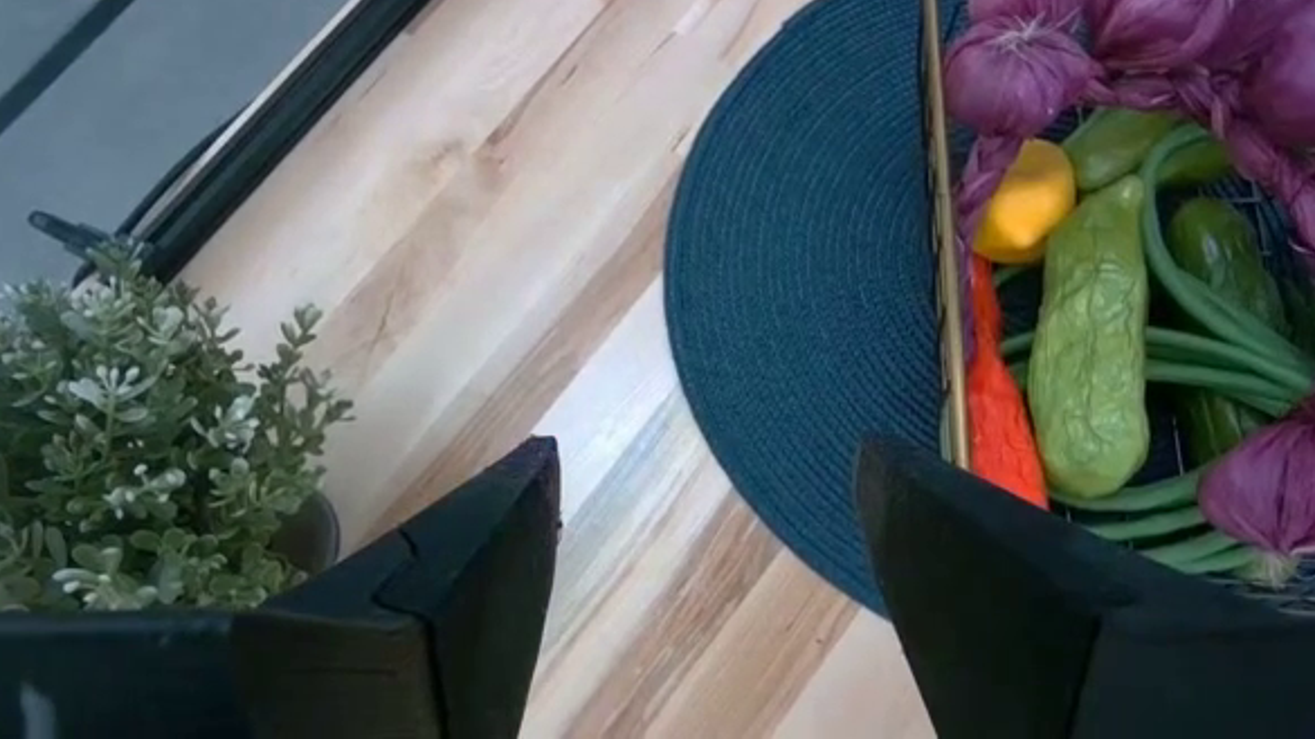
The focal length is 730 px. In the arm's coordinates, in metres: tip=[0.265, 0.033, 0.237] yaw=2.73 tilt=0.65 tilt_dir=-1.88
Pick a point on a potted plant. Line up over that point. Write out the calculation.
Potted plant: pixel (115, 448)
Spot straight below the gripper: (704, 537)
Error right in the picture ≈ -0.169 m
Error up in the picture ≈ 0.020 m
Picture right, in the arm's axes = (cos(yaw), sin(yaw)) = (cos(2.73), sin(2.73)) = (-0.916, 0.400)
Picture up, in the arm's axes = (-sin(yaw), cos(yaw)) = (-0.400, -0.916)
Move = error right × picture right + error up × picture up = -0.169 × (-0.916, 0.400) + 0.020 × (-0.400, -0.916) = (0.147, -0.086) m
New position = tip + move = (0.265, 0.033) + (0.147, -0.086) = (0.412, -0.053) m
Distance to move = √(0.147² + (-0.086)²) = 0.170 m
Lined up already (within 0.02 m)? 0.170 ≥ 0.02, so no
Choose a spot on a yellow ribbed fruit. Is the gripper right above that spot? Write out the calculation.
Yellow ribbed fruit: pixel (1032, 198)
Spot straight below the gripper: (704, 537)
Error right in the picture ≈ 0.146 m
Error up in the picture ≈ 0.138 m
Picture right, in the arm's axes = (cos(yaw), sin(yaw)) = (cos(2.73), sin(2.73)) = (-0.916, 0.400)
Picture up, in the arm's axes = (-sin(yaw), cos(yaw)) = (-0.400, -0.916)
Move = error right × picture right + error up × picture up = 0.146 × (-0.916, 0.400) + 0.138 × (-0.400, -0.916) = (-0.189, -0.068) m
New position = tip + move = (0.265, 0.033) + (-0.189, -0.068) = (0.076, -0.035) m
Distance to move = √((-0.189)² + (-0.068)²) = 0.201 m
Lined up (within 0.02 m)? 0.201 ≥ 0.02, so no
